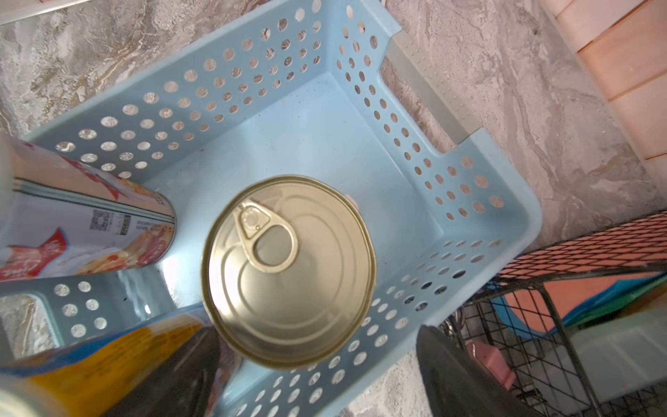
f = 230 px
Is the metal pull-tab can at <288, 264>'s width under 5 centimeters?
No

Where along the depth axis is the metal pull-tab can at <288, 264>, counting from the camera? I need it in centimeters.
Around 9.9 centimeters

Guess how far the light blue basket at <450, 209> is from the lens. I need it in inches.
Around 7.7 inches

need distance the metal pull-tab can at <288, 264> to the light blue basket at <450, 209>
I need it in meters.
Around 0.157 meters

